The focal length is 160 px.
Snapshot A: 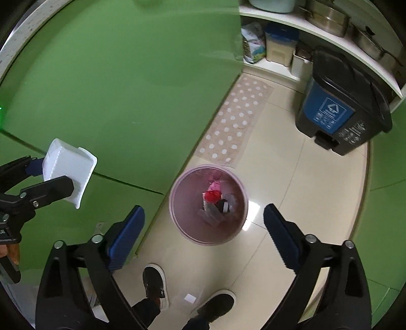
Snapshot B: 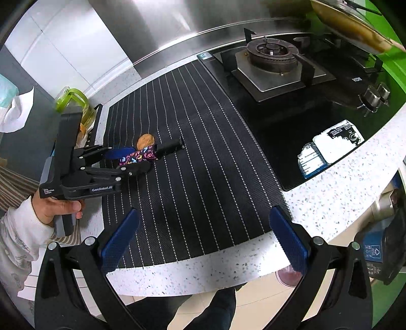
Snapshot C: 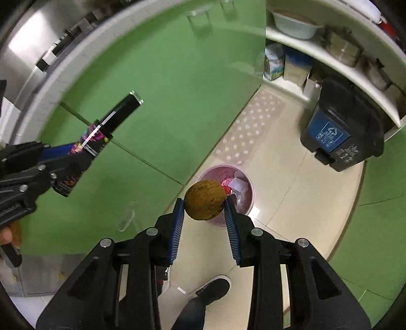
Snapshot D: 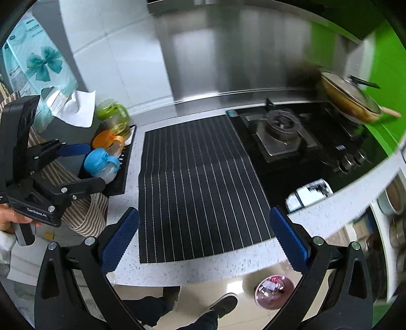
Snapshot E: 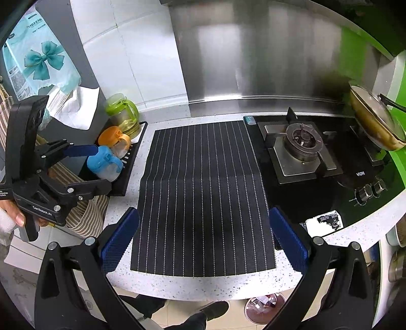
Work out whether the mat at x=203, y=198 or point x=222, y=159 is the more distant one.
point x=222, y=159
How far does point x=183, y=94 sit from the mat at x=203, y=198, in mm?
338 millimetres
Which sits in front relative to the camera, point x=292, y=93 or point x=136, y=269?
point x=136, y=269
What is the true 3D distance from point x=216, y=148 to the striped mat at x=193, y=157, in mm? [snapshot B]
39 millimetres
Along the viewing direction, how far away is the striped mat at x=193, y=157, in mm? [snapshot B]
239 millimetres
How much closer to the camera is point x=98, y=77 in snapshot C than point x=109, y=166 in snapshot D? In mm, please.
199 millimetres
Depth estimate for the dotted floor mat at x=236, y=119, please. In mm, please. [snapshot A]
751 millimetres
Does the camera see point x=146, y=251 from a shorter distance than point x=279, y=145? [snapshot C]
yep
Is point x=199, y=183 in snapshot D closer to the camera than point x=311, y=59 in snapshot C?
yep
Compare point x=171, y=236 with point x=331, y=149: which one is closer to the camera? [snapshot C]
point x=171, y=236
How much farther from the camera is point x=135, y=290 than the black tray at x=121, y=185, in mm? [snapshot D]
355 millimetres
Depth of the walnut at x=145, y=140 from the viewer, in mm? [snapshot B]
260 millimetres
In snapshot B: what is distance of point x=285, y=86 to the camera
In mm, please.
232 millimetres
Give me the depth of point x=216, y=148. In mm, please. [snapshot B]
234 millimetres
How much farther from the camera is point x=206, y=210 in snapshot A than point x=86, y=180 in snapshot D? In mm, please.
410 millimetres
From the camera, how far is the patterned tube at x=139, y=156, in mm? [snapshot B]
245 millimetres
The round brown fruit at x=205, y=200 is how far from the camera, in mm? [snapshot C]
113 millimetres
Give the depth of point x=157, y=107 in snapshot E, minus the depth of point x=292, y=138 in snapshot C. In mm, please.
-292 millimetres
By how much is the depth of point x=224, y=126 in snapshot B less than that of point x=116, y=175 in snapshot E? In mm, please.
153 millimetres
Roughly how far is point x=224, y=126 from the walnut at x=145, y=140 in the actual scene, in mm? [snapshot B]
136 millimetres
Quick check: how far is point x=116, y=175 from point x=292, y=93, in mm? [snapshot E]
635 millimetres
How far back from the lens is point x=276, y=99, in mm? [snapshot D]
567 millimetres
